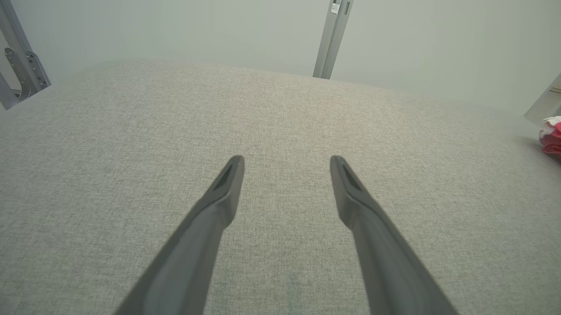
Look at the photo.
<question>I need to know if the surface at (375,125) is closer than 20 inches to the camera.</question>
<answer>yes</answer>
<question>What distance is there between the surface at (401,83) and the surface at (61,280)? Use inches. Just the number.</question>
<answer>39.0</answer>
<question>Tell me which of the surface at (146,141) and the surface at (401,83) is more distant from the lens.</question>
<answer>surface at (401,83)</answer>
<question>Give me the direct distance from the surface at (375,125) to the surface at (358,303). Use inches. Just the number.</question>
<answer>9.2</answer>
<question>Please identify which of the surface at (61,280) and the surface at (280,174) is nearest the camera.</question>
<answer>surface at (61,280)</answer>
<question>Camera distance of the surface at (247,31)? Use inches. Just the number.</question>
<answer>26.8</answer>
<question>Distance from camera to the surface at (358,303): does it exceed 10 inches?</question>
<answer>no</answer>
